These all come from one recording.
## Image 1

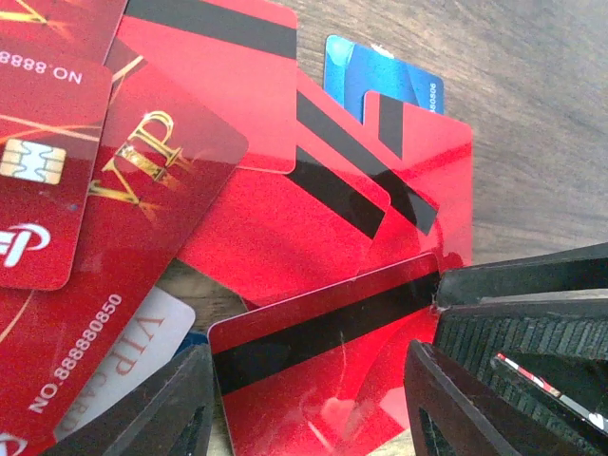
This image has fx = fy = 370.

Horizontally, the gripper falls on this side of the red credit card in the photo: right
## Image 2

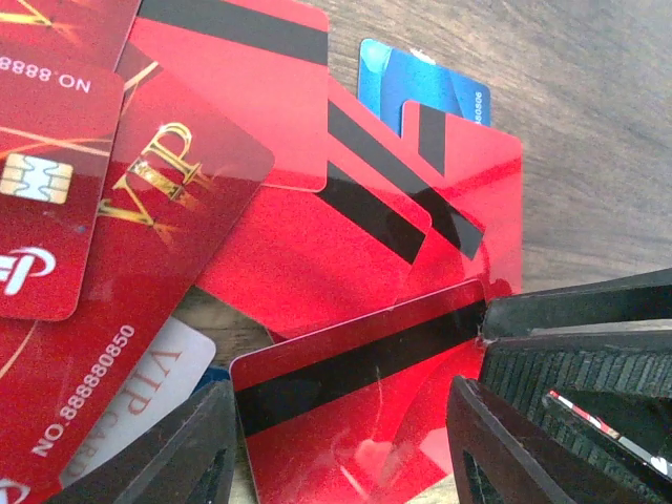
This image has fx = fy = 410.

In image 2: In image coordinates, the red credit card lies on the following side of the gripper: left.
